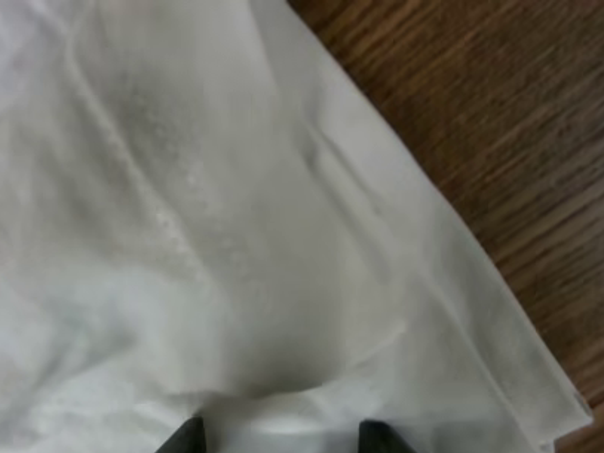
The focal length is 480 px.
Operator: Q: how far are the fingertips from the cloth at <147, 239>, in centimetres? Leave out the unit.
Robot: 4.8
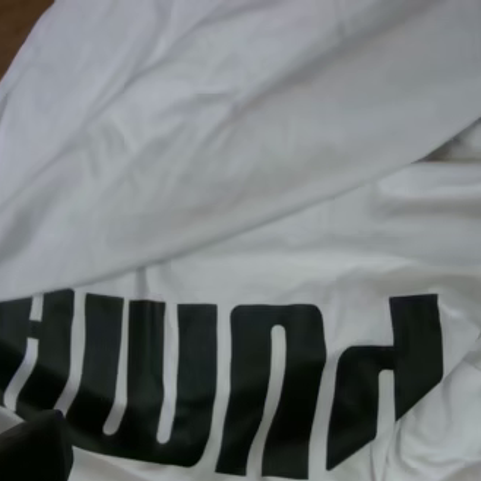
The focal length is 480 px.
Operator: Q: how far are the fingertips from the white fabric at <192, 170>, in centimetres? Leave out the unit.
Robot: 17.8
